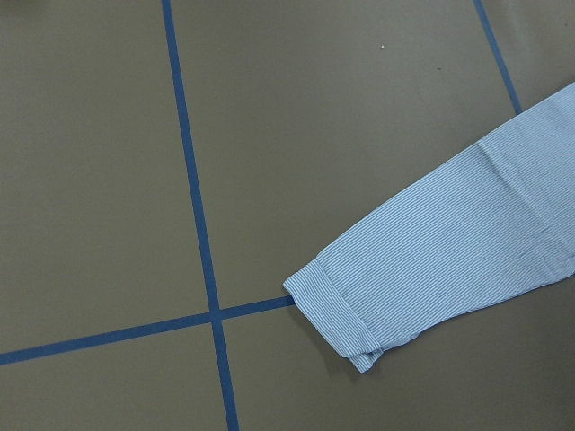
What's the camera's distance to the spot at pixel <256, 171>?
A: 420.8 cm B: 45.1 cm C: 199.9 cm D: 95.0 cm

B: 45.1 cm

How far into the scene is the spot at pixel <139, 229>, counting from the camera?
A: 81.5 cm B: 41.9 cm C: 11.1 cm D: 21.5 cm

B: 41.9 cm

Work out how much farther the spot at pixel <547, 85> lies from the camera than the spot at pixel <260, 188> does.
A: 8.5 cm B: 14.8 cm

A: 8.5 cm

I'd like the distance from the camera to the spot at pixel <269, 211>.
A: 67.9 cm B: 104.6 cm C: 28.7 cm D: 44.1 cm

D: 44.1 cm

The spot at pixel <139, 229> and the spot at pixel <260, 188>: distance?
A: 8.5 cm B: 12.9 cm

B: 12.9 cm

Find out if the spot at pixel <461, 190> is farther than 40 cm from the camera
A: No B: Yes

B: Yes

